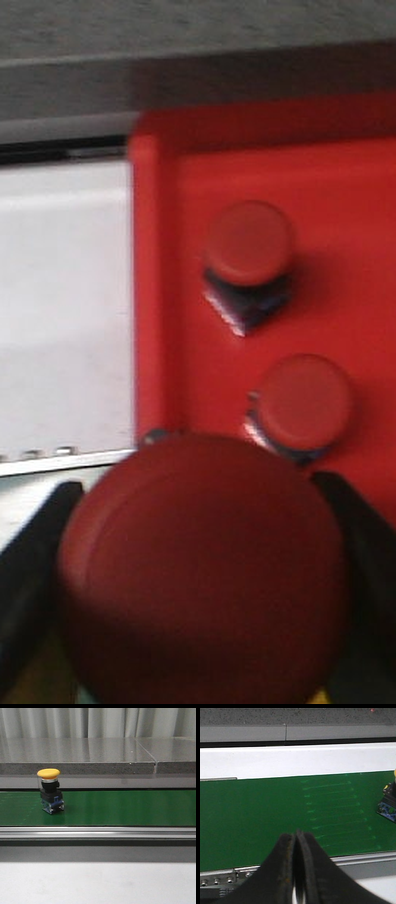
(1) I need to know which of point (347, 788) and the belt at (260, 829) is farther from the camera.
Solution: point (347, 788)
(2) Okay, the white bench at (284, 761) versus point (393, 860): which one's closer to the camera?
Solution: point (393, 860)
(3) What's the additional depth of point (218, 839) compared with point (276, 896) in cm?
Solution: 24.1
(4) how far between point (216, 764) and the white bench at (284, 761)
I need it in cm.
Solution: 14.1
